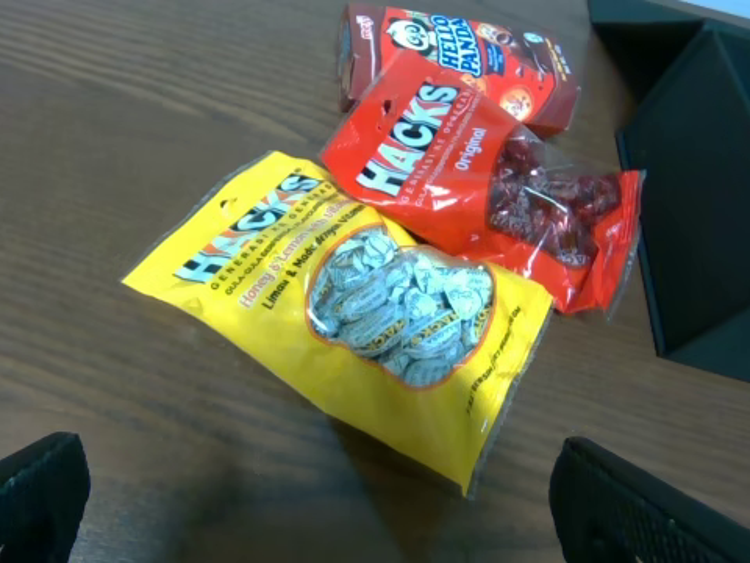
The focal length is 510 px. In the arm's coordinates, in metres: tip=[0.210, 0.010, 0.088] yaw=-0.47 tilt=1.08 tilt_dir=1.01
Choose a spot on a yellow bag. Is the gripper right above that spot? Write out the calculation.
Yellow bag: pixel (394, 329)
Spot straight below the gripper: (265, 543)
Gap right in the image: about 0.041 m
Gap up in the image: about 0.068 m
Image right, in the arm's axes = (cos(yaw), sin(yaw)) = (cos(-0.47), sin(-0.47)) = (0.892, -0.453)
Image up, in the arm's axes = (-sin(yaw), cos(yaw)) = (0.453, 0.892)
Move = gap right * image right + gap up * image up = 0.041 * (0.892, -0.453) + 0.068 * (0.453, 0.892) = (0.067, 0.042) m
Target = tip + move = (0.210, 0.010) + (0.067, 0.042) = (0.277, 0.052) m
Length of the move = sqrt(0.067^2 + 0.042^2) = 0.079 m
Lined up (within 0.02 m)? 0.079 >= 0.02, so no
